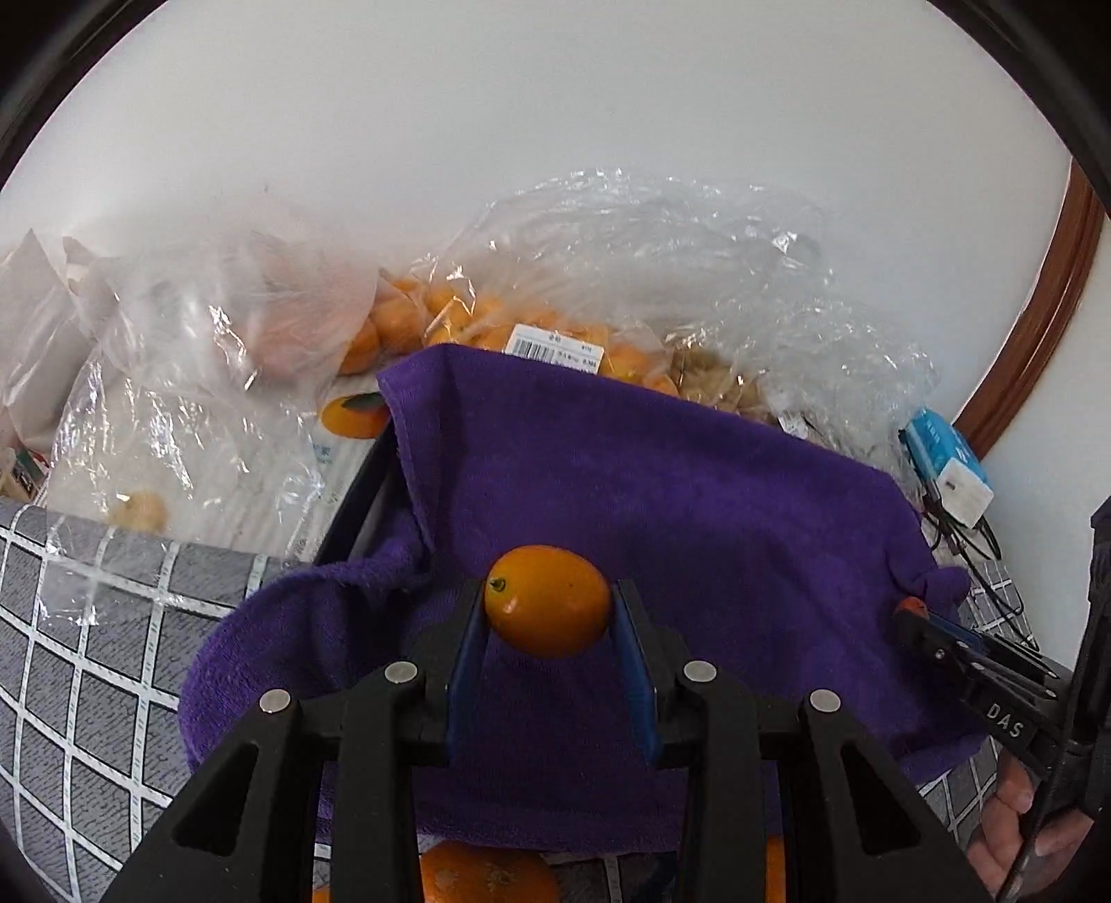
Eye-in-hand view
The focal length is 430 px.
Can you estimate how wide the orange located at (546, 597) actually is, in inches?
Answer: ~1.3 in.
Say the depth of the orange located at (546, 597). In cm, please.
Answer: ~10.2 cm.
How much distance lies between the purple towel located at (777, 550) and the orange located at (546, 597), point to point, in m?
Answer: ~0.165 m.
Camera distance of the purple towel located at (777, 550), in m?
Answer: ~0.209 m.
